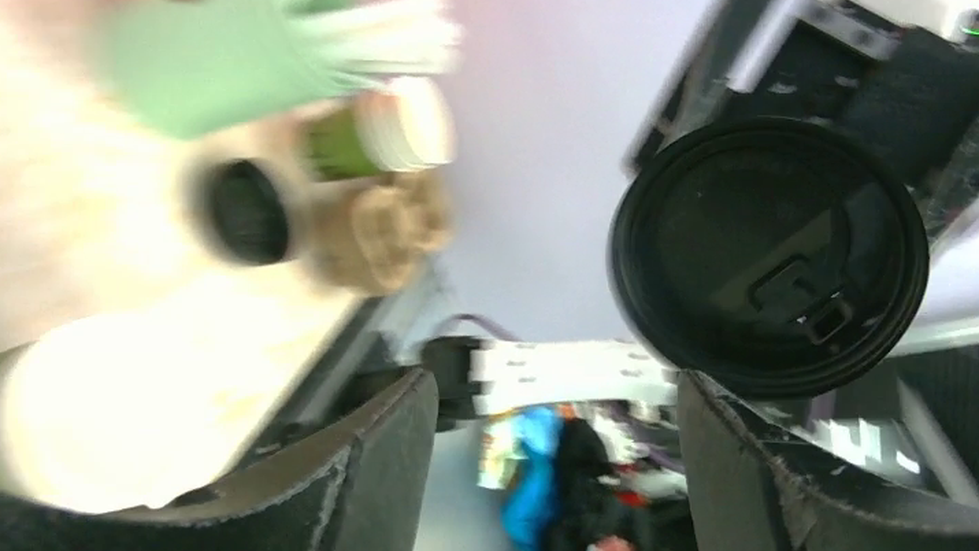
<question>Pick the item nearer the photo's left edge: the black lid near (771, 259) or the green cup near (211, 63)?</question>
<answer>the green cup</answer>
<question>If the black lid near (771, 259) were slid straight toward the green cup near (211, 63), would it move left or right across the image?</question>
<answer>left</answer>
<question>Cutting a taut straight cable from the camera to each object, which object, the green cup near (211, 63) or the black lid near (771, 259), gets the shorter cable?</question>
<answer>the black lid</answer>
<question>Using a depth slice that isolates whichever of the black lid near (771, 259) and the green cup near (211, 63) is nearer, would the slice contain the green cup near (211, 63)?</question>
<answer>no</answer>
